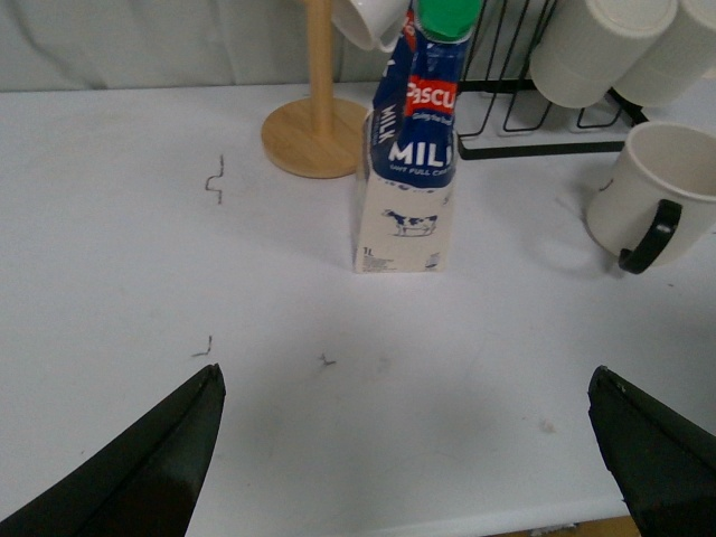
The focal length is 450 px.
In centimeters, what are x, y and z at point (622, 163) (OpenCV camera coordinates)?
(20.7, -8.7, 34.7)

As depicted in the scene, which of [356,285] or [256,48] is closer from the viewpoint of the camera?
[356,285]

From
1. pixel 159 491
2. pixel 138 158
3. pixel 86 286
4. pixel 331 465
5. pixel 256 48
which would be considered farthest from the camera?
pixel 256 48

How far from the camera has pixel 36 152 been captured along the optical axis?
442 millimetres

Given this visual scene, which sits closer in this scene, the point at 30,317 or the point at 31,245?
the point at 30,317

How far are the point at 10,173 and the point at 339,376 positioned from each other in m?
0.377

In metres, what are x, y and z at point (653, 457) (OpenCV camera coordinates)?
(0.054, 0.033, 0.080)

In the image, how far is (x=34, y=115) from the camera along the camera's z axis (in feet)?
1.564

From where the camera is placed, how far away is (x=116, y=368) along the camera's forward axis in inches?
12.20

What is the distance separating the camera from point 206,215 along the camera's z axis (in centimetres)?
40.1

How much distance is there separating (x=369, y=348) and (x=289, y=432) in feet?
0.269

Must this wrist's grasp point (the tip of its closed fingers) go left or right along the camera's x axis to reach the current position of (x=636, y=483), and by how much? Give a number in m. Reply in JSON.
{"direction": "right", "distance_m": 0.044}

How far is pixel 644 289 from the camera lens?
1.215ft

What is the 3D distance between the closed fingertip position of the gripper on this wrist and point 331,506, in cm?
19.9

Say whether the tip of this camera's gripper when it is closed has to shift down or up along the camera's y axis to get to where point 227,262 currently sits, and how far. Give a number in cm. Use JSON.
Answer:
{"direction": "up", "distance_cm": 3.2}

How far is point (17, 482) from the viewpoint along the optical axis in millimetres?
263

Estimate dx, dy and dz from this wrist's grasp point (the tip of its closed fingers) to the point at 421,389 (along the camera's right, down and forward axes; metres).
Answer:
(0.035, 0.058, 0.208)

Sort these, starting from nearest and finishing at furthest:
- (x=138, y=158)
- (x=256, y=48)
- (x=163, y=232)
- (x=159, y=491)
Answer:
(x=159, y=491) < (x=163, y=232) < (x=138, y=158) < (x=256, y=48)

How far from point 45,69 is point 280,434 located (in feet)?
1.549

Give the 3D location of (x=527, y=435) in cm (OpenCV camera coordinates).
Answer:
(11.1, 10.6, 29.2)

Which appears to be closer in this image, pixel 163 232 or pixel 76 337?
pixel 76 337

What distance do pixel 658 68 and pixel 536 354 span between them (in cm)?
28.3

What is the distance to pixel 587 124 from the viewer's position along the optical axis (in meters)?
0.490

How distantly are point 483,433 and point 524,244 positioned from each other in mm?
178

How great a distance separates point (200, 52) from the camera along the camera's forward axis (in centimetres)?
47.7

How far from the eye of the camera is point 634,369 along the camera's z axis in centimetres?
32.6

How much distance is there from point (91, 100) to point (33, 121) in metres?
0.063
